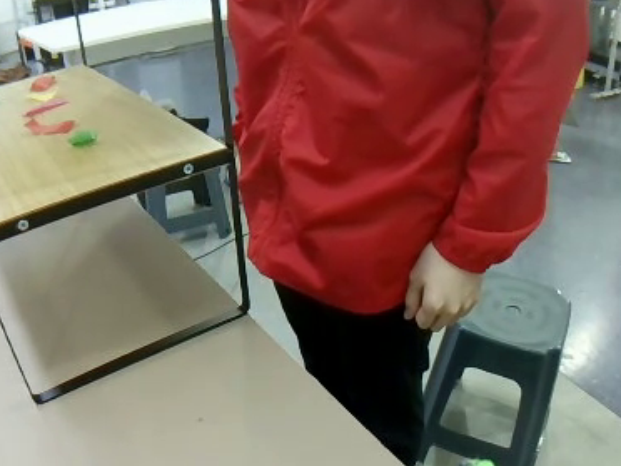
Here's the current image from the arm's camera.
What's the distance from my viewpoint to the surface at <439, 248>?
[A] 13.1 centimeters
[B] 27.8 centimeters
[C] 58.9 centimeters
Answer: C
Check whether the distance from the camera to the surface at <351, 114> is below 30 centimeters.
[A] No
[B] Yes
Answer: A
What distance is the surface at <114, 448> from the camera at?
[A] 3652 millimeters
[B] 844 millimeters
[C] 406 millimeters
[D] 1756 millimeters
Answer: C
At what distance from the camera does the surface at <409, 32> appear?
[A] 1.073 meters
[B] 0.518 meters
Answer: B
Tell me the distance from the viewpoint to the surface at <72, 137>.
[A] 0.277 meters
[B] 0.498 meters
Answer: B
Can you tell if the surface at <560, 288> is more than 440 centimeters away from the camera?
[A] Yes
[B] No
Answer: B
